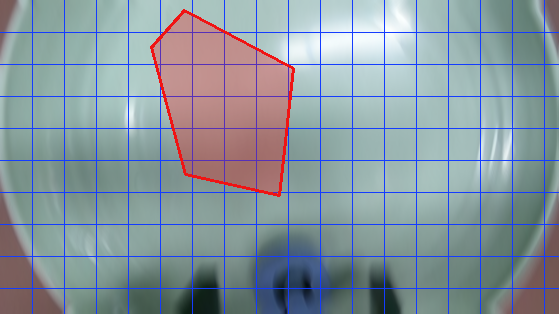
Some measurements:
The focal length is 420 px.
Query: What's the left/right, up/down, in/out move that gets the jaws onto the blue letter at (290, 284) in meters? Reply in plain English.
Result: 0.001 m left, 0.001 m up and 0.004 m forward in the hand's frame.
